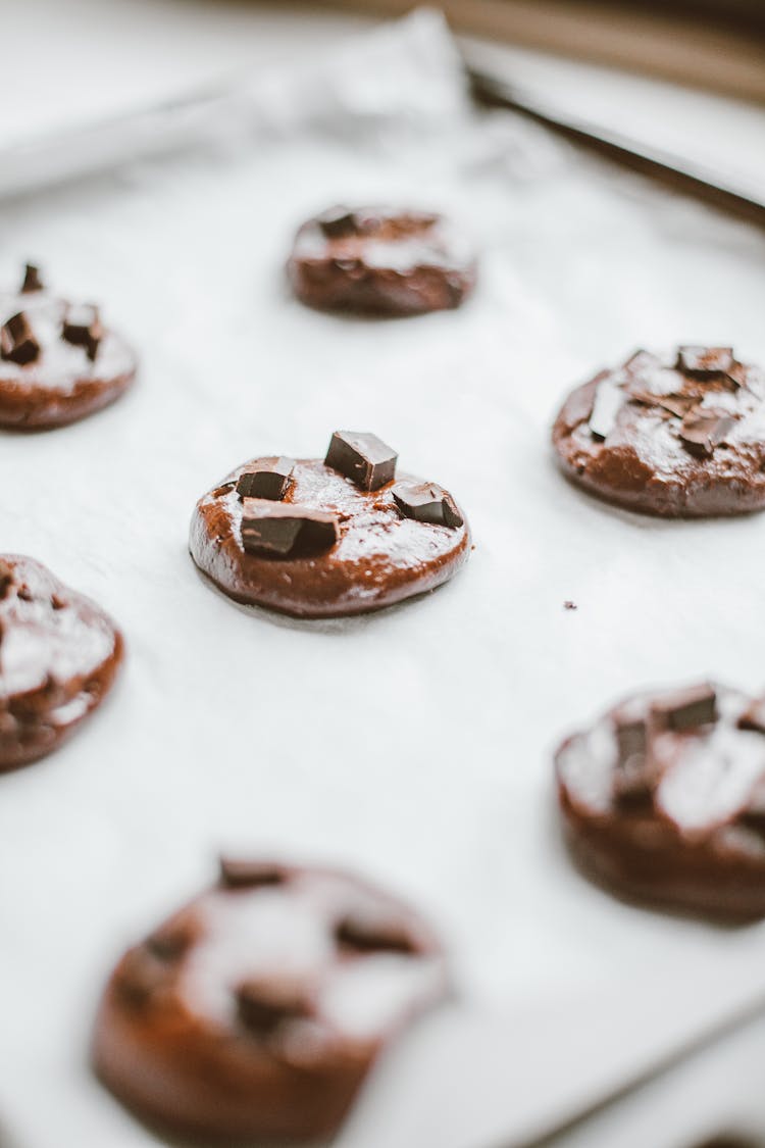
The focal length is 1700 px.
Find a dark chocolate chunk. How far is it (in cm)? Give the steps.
Pixel: (286, 530)
Opposite edges: (242, 525), (339, 534)
Apparent span = √((339 − 242)² + (534 − 525)²) = 97 px
Actual span ≈ 2.0 cm
Depth = focal length × actual span / apparent span = 1700 × 2.0 / 97 = 35.1 cm
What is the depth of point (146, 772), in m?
0.327
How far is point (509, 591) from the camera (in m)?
0.372
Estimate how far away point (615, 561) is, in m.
0.380
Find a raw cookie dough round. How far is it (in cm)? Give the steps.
Pixel: (263, 1004)
Opposite edges: (104, 1081), (424, 926)
Apparent span = √((424 − 104)² + (1081 − 926)²) = 356 px
Actual span ≈ 5.8 cm
Depth = focal length × actual span / apparent span = 1700 × 5.8 / 356 = 27.7 cm
